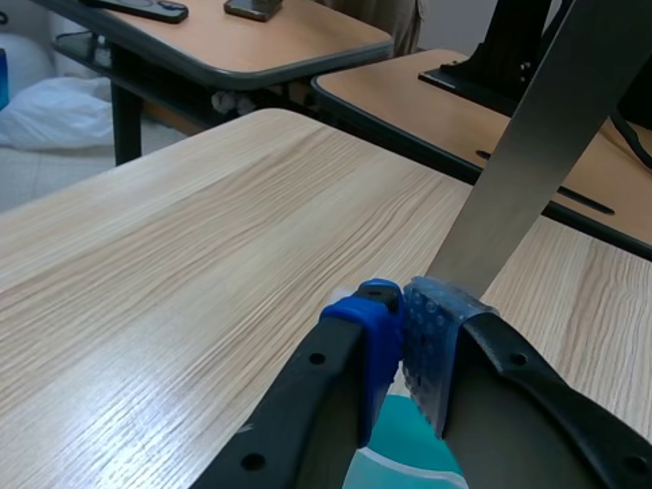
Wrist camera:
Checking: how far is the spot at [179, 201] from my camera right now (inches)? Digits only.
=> 18.0
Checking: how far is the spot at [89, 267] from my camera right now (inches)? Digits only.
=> 14.7
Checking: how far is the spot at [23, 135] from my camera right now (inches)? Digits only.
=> 77.2
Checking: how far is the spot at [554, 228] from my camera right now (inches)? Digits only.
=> 21.1
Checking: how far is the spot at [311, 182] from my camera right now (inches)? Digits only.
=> 20.6
